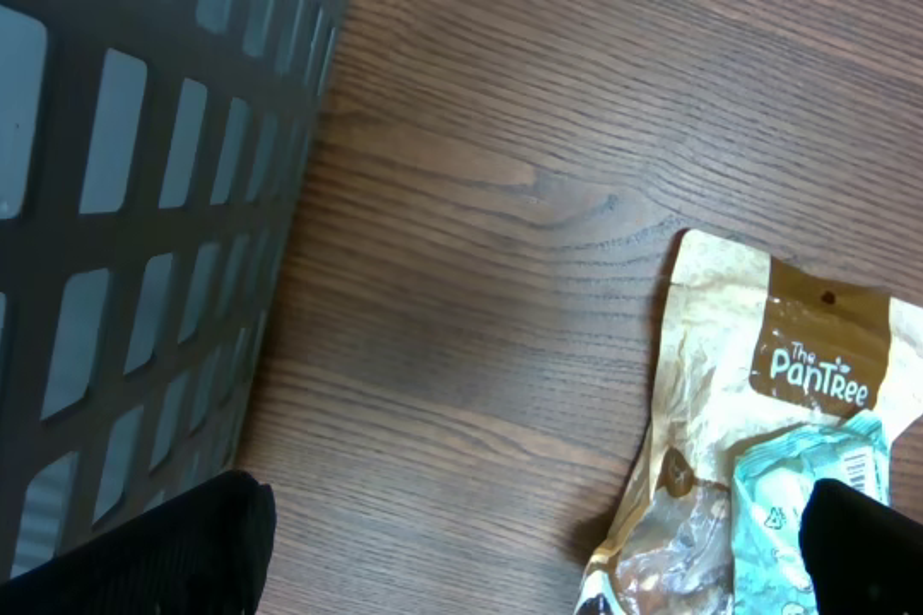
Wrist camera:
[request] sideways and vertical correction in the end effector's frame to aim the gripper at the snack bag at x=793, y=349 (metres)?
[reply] Right 0.12 metres and down 0.05 metres.
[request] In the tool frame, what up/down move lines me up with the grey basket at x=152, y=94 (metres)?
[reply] Up 0.06 metres.
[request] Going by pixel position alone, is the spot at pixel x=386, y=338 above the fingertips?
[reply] Yes.
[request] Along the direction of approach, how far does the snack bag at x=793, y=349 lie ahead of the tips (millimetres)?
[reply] 146 millimetres.
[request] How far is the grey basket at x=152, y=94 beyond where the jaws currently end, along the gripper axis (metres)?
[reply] 0.05 metres.
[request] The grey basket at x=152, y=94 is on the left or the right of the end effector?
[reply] Left.
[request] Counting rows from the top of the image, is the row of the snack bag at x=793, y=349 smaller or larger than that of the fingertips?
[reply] Smaller.
